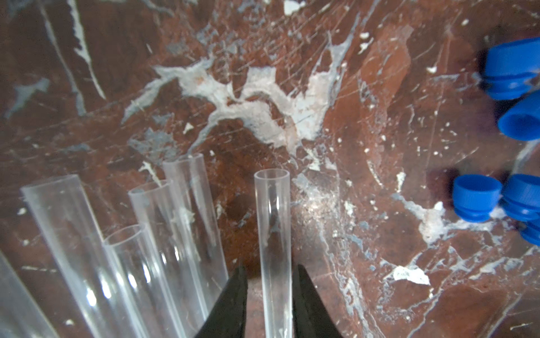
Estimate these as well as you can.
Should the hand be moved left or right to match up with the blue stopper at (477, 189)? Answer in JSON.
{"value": "right"}
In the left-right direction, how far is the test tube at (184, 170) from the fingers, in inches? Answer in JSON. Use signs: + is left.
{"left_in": 1.5}
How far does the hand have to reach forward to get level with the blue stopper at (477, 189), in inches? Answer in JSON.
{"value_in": 0.5}
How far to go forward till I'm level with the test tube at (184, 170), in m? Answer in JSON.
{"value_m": 0.012}
